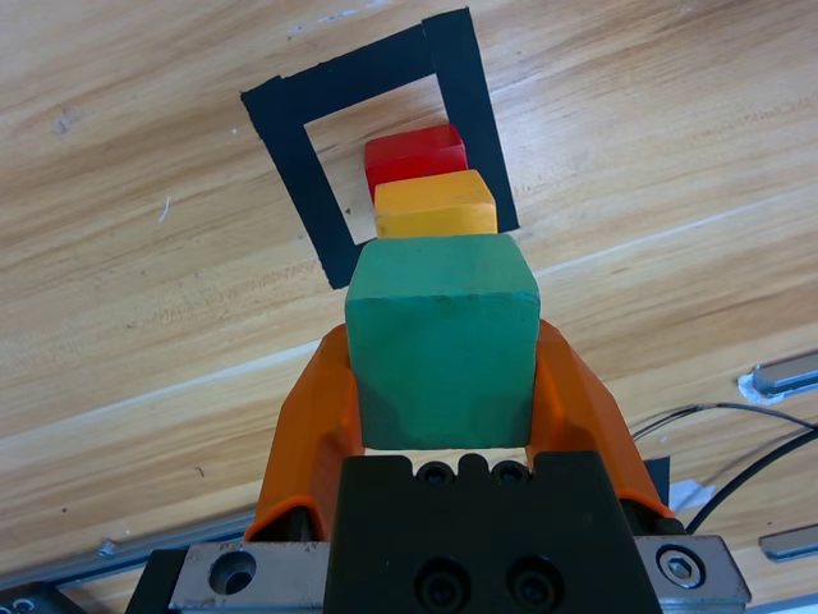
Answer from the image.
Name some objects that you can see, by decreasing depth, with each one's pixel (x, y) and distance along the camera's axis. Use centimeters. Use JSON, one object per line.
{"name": "black tape square", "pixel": [445, 45], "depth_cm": 21.1}
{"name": "red cube", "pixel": [440, 149], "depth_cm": 19.5}
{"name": "yellow cube", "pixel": [458, 202], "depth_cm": 16.7}

